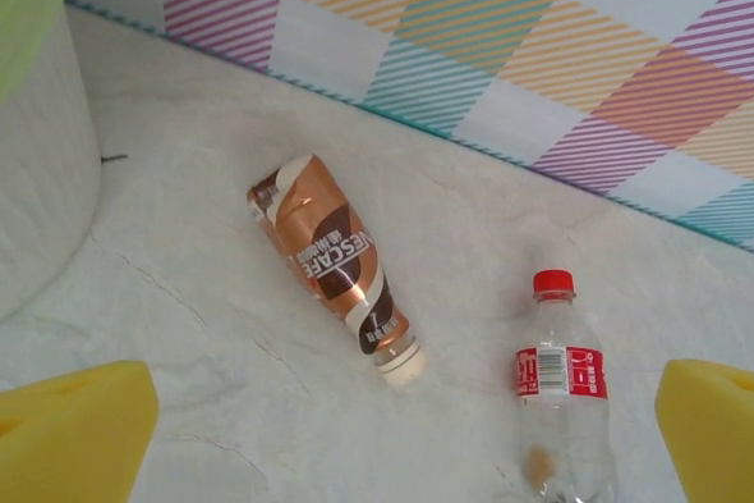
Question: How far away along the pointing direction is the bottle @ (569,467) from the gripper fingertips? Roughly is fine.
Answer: 14 centimetres

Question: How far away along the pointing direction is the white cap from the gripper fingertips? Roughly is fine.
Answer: 18 centimetres

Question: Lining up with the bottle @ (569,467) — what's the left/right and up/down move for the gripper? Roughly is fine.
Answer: right by 11 centimetres, then down by 22 centimetres

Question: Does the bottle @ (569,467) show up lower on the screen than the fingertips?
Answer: yes

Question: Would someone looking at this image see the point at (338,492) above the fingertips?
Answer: no

